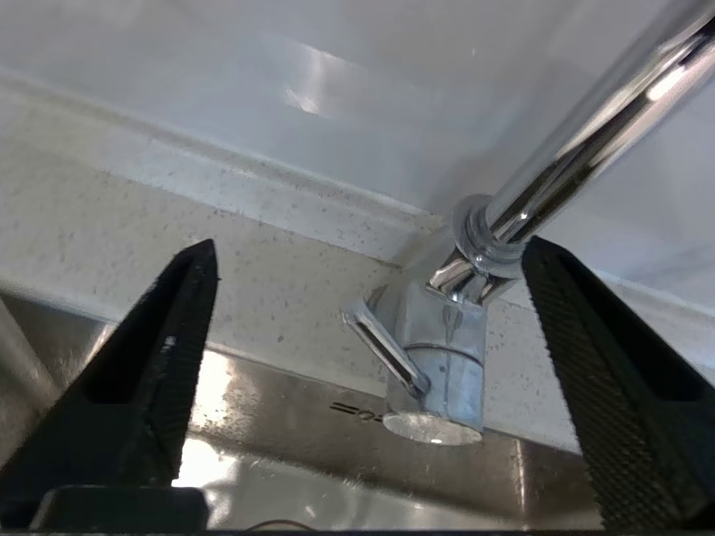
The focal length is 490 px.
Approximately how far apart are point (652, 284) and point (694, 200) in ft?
0.350

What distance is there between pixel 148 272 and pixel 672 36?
31.9 centimetres

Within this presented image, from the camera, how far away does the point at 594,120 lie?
0.229m

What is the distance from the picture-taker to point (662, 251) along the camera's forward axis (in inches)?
17.20

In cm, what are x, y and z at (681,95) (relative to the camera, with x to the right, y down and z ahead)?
(13.2, -7.0, 20.4)

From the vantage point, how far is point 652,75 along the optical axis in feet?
0.672

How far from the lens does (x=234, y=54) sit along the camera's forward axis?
0.319 meters

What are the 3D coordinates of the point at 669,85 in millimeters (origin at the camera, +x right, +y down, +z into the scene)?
(127, -74, 204)

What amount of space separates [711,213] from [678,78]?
253 millimetres

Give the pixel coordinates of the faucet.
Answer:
(449, 351)

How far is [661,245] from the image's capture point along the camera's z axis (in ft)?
1.414

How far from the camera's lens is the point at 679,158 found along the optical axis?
0.362 metres

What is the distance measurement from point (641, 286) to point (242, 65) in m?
0.410

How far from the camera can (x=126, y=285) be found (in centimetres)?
32.4

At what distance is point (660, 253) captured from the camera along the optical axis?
17.28 inches
